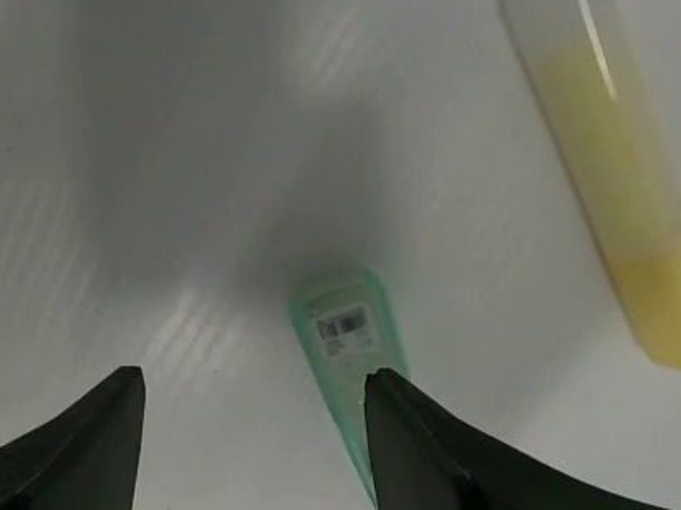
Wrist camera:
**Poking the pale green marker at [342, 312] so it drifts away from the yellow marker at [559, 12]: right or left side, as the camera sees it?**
Right.

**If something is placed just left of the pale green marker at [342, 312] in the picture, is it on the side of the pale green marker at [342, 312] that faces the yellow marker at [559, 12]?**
No.

